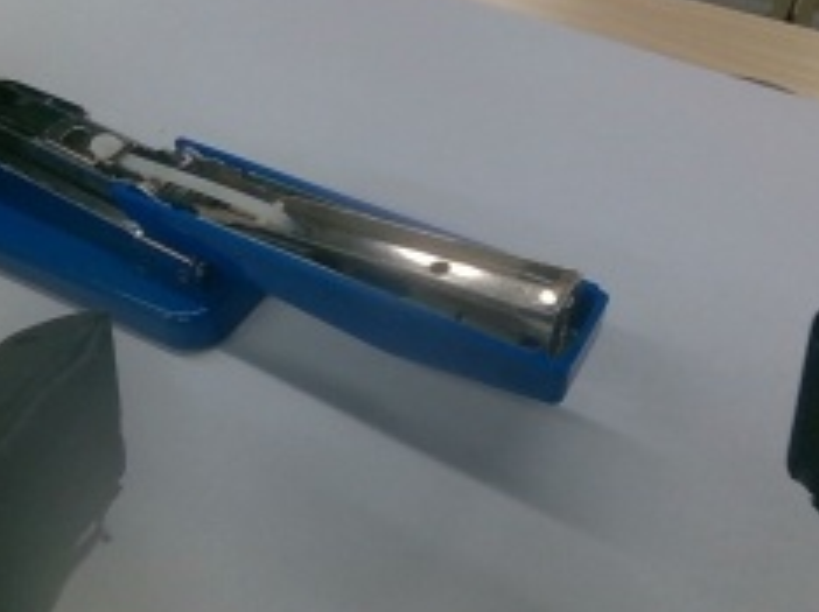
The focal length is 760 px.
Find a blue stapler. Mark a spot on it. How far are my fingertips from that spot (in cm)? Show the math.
Where the fingertips would meet: at (444, 337), depth ≈ 11.2 cm
Blue stapler: at (166, 232), depth ≈ 17.9 cm
Forward = object depth - fingertip depth = 17.9 - 11.2 = 6.7 cm
Right of the fingertips ≈ -6.0 cm
Down from the fingertips ≈ -2.1 cm
Total distance = sqrt(forward^2 + right^2 + down^2) = sqrt(6.7^2 + (-6.0)^2 + (-2.1)^2) = 9.2 cm
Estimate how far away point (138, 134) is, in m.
0.251
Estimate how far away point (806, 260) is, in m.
0.205
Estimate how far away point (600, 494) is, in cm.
15.6
